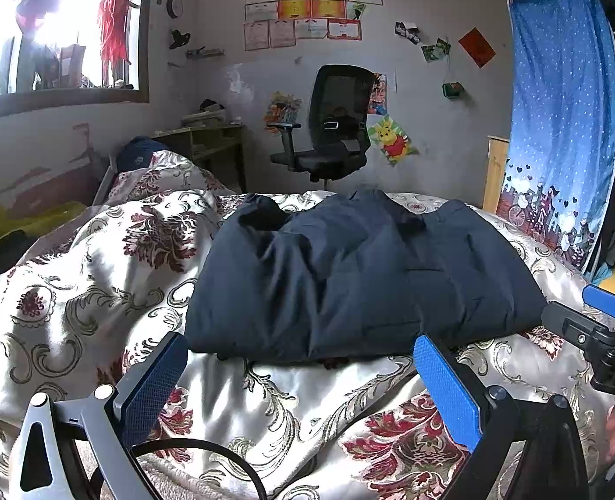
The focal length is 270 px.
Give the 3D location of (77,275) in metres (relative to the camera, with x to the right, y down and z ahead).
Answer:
(-0.310, 0.033, 0.264)

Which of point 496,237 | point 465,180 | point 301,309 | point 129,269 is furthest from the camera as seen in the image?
point 465,180

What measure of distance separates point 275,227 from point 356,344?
21.1 cm

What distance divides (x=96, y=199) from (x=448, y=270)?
3.435ft

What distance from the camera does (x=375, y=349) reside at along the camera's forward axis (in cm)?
27.1

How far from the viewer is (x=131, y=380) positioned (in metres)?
0.066

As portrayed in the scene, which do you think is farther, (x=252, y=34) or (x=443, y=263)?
(x=252, y=34)

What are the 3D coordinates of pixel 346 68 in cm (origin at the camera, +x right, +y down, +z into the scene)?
(19.5, -88.7, 109.0)

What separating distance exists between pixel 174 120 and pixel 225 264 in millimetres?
1664

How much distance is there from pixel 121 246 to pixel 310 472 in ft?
1.244

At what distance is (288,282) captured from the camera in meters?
0.285

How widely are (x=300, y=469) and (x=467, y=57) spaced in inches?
107.70

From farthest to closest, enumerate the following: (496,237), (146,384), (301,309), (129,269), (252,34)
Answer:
(252,34), (496,237), (129,269), (301,309), (146,384)

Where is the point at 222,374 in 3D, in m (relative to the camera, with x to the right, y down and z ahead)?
(-0.088, 0.130, 0.249)

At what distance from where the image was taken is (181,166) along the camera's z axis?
80.8 cm

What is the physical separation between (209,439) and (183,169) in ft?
2.710

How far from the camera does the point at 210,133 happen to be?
1290 mm

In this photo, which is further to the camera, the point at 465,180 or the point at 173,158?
the point at 465,180

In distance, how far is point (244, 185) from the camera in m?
2.147

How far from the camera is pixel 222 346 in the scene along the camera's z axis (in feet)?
0.816

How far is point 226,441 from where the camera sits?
0.189m

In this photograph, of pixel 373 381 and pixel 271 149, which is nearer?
pixel 373 381

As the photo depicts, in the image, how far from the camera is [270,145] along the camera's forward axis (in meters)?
2.030
